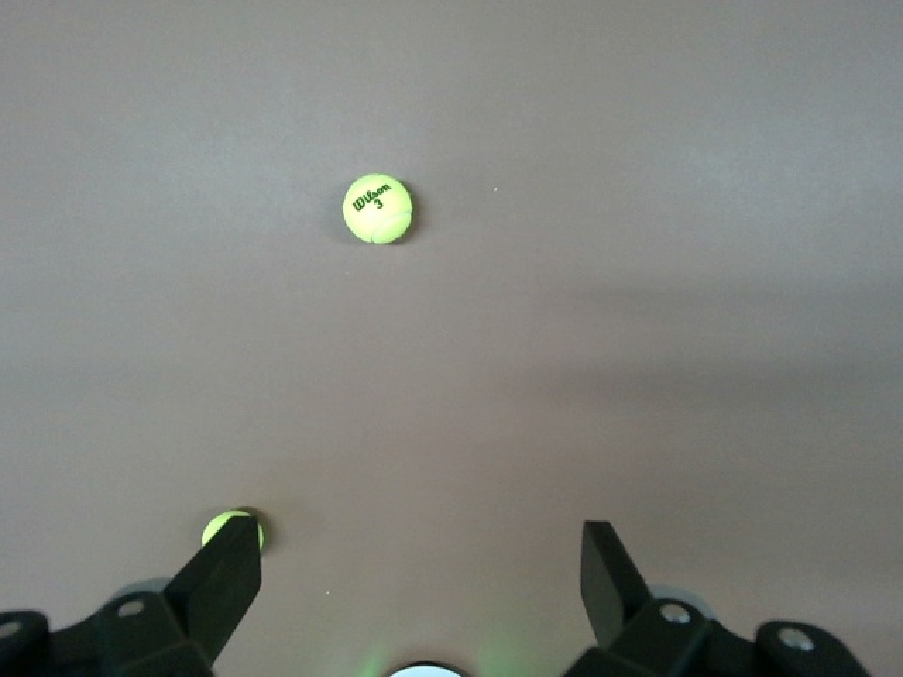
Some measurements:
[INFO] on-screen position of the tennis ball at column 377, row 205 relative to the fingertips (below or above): Above.
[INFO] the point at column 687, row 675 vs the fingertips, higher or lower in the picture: Lower.
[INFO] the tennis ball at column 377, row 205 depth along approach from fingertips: 39.3 centimetres.
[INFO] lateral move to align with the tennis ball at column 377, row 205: 6.8 centimetres to the left.
